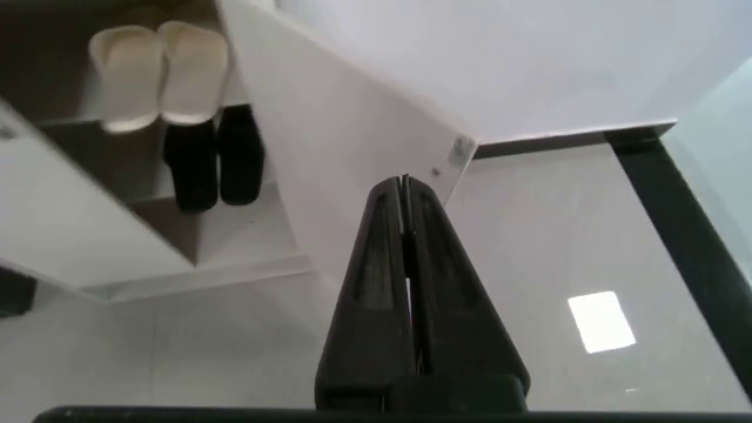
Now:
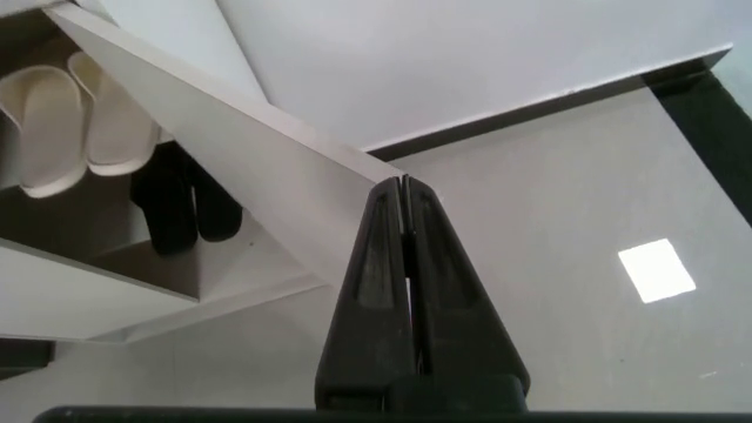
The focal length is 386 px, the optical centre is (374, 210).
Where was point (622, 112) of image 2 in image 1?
[587, 160]
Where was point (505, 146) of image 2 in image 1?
[486, 174]
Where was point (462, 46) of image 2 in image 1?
[464, 80]
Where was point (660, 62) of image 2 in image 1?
[621, 124]
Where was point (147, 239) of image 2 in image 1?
[171, 195]
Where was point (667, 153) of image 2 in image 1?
[620, 200]
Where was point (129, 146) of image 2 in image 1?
[199, 102]
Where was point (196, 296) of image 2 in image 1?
[194, 261]
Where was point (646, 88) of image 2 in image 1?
[608, 144]
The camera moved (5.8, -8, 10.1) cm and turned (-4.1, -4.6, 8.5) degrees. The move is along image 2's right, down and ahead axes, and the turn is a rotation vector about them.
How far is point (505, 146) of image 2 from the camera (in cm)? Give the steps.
In image 1: (486, 174)
Lens distortion: small
Without the rotation = (486, 174) rotated by (4.1, 4.6, -8.5) degrees = (513, 125)
Parallax in y = 125 - 146 = -21 px
Pixels from centre = 125 - 210 = -85 px
Depth = (focal length * move down - pixels from centre * move ahead) / parallax = (386 * (-8) - (-85) * 10.1) / (-21) = (-3088 - (-858.5)) / (-21) = -2229.5 / (-21) = 106.2 cm
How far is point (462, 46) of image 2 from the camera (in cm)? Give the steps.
In image 1: (464, 80)
Lens distortion: small
Without the rotation = (464, 80) rotated by (4.1, 4.6, -8.5) degrees = (477, 30)
Parallax in y = 30 - 46 = -16 px
Pixels from centre = 30 - 210 = -180 px
Depth = (focal length * move down - pixels from centre * move ahead) / parallax = (386 * (-8) - (-180) * 10.1) / (-16) = (-3088 - (-1818)) / (-16) = -1270 / (-16) = 79.4 cm
